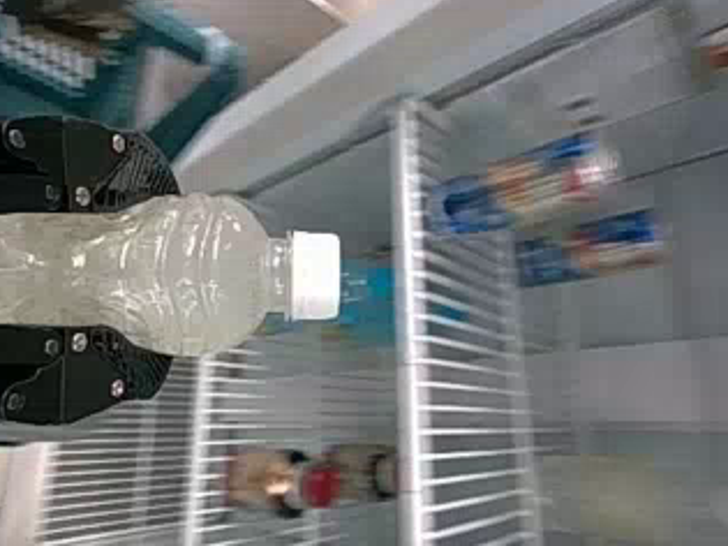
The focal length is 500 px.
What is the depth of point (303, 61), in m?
0.451
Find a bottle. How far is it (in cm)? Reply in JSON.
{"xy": [280, 482], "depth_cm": 46.8}
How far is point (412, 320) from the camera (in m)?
0.368
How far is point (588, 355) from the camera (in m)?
0.593
